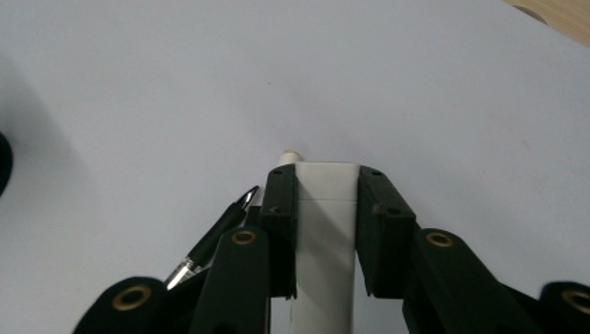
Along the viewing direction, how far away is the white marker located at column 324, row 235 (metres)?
About 0.091 metres

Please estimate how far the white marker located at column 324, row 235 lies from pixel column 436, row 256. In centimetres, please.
About 3.6 centimetres

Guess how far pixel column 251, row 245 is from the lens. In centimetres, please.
About 6.5 centimetres

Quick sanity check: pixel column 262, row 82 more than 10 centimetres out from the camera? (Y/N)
Y

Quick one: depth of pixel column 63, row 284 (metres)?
About 0.172 metres

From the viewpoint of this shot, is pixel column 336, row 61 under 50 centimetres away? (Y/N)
Y

